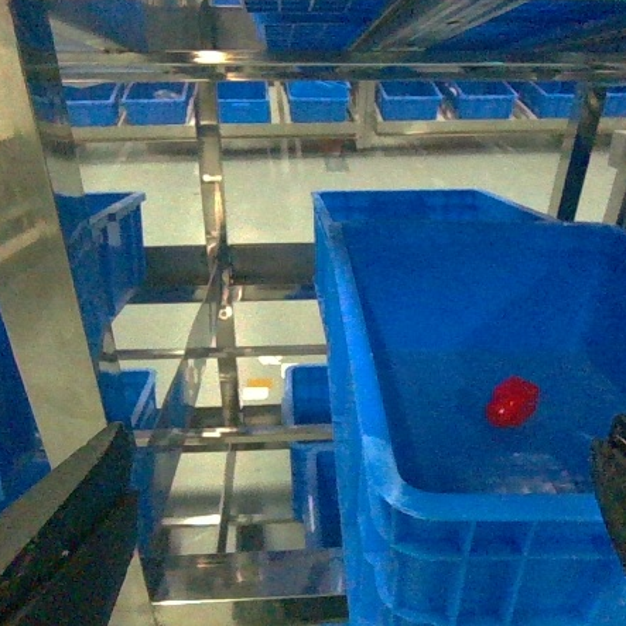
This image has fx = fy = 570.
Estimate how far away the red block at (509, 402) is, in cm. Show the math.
Physical span ≈ 4.5 cm
Edge pixels: (493, 395), (533, 412)
Span in the image = sqrt((533 - 493)^2 + (412 - 395)^2) = 43 px
Distance from the camera = focal length * physical span / span in the image = 570 * 4.5 / 43 = 59.7 cm
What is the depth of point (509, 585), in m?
0.262
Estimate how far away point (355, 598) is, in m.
0.335
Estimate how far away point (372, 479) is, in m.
0.254
